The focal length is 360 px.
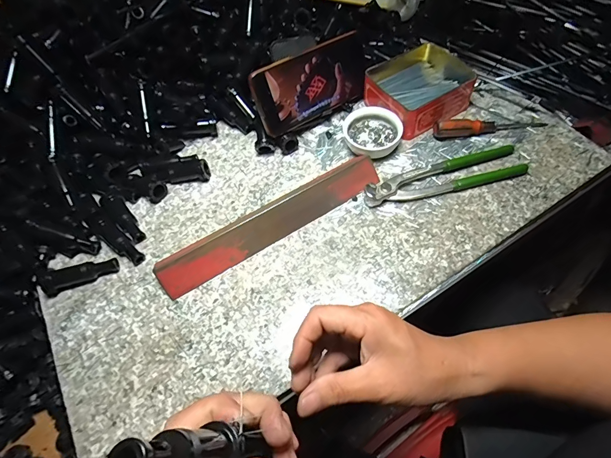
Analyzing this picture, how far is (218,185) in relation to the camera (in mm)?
454

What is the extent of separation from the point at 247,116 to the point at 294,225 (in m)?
0.178

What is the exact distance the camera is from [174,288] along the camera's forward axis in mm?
377

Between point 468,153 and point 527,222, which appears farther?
point 468,153

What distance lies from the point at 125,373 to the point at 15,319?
0.129 m

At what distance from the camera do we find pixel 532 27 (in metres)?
0.473

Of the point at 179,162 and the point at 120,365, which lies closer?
the point at 120,365

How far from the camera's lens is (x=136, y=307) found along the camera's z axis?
1.247 feet

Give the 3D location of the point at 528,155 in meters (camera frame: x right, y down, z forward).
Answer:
(0.285, -0.094, 0.432)

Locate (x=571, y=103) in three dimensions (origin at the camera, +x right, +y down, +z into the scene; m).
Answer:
(0.370, -0.174, 0.465)

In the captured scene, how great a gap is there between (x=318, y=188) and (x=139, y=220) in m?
0.208

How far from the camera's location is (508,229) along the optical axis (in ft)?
1.239

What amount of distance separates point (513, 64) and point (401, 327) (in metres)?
0.463

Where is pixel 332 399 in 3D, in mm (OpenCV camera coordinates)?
(18, 112, 236)

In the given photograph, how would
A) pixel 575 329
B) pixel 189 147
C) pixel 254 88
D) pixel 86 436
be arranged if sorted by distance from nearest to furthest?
pixel 575 329, pixel 86 436, pixel 254 88, pixel 189 147

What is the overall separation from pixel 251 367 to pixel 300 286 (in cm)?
8.8

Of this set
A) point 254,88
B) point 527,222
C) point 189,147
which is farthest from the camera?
point 189,147

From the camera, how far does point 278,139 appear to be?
0.462m

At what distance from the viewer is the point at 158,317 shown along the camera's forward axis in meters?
0.371

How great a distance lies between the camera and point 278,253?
1.290 feet

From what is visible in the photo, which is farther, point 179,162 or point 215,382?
point 179,162

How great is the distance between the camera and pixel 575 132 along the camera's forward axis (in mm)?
435

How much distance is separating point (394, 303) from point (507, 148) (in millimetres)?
253
